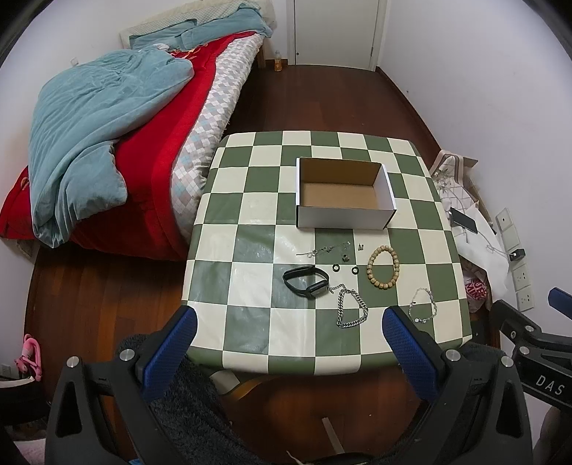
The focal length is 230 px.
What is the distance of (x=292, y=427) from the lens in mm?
535

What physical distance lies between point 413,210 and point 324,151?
250 millimetres

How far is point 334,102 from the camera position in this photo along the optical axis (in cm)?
139.7

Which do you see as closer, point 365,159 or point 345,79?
point 365,159

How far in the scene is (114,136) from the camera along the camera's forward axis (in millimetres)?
468

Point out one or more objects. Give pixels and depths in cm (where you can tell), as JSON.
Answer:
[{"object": "green-and-cream checked table", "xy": [249, 285], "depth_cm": 36.5}, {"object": "heavy silver chain", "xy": [351, 308]}, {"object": "open white cardboard box", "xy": [343, 213], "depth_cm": 36.7}, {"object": "thin silver bracelet", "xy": [423, 310]}, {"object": "wooden bead bracelet", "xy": [381, 267]}, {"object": "bed", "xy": [114, 146]}]

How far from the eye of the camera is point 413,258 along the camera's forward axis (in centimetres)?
37.7

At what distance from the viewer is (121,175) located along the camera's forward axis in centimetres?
43.2

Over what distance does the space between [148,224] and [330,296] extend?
48.2cm

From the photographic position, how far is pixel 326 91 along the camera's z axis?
4.890 ft

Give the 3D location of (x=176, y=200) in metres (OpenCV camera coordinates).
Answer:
(-0.254, -0.076, 0.479)

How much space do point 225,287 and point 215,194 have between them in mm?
205

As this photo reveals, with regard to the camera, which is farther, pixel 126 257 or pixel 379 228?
pixel 126 257

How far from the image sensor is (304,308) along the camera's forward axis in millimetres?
345

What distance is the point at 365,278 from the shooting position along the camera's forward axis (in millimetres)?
364

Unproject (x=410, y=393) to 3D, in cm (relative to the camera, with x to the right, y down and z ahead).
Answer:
(44.8, 57.4, 56.0)

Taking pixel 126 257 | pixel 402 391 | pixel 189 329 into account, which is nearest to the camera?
pixel 189 329

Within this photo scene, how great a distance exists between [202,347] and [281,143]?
48.1cm
